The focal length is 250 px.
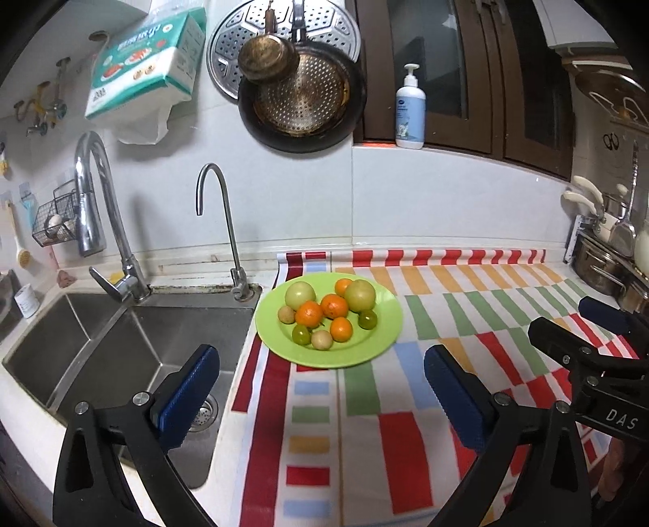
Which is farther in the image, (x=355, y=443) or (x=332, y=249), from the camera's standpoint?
(x=332, y=249)

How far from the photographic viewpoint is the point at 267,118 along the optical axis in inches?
14.12

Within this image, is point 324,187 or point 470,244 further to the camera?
point 470,244

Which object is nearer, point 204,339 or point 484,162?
point 204,339

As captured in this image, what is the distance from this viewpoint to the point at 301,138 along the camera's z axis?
1.268 ft

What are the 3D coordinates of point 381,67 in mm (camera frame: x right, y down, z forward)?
(128, -449, 385)

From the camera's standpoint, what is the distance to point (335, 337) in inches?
12.78

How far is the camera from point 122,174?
0.42 meters

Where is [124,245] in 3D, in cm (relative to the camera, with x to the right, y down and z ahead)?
(-42.7, -6.6, 41.2)

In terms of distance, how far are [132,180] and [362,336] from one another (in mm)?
601

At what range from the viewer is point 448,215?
1.605ft

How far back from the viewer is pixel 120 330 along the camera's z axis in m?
0.38

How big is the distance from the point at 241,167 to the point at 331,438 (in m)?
0.47

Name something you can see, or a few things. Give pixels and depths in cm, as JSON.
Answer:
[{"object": "green plate", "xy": [381, 345], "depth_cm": 31.0}, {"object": "striped cloth", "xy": [467, 308], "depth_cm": 38.5}]

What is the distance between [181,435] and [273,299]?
341mm

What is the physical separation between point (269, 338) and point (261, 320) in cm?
4.2

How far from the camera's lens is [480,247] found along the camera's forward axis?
0.51m

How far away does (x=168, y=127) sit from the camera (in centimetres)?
38.2
